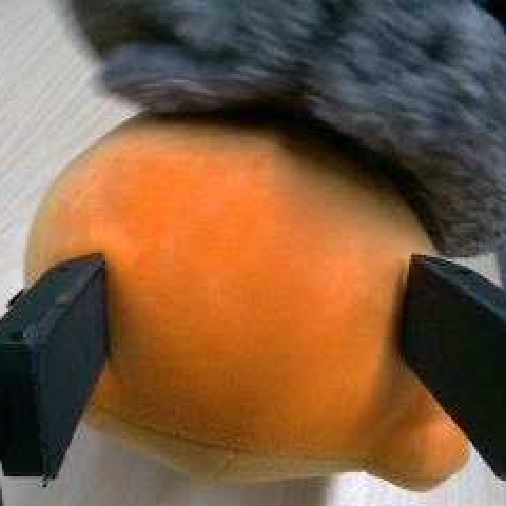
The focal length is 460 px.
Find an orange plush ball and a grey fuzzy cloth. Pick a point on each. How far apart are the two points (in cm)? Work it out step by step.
Orange plush ball: at (256, 239), depth ≈ 8.6 cm
Grey fuzzy cloth: at (397, 68), depth ≈ 9.2 cm
Offset across the image ≈ 4.5 cm
Depth offset = 9.2 - 8.6 = 0.6 cm
Distance = √(offset across the image² + depth offset²) = √(4.5² + 0.6²) = 4.5 cm
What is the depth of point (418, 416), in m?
0.095
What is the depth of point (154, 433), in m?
0.094
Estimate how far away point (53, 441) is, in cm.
6.9
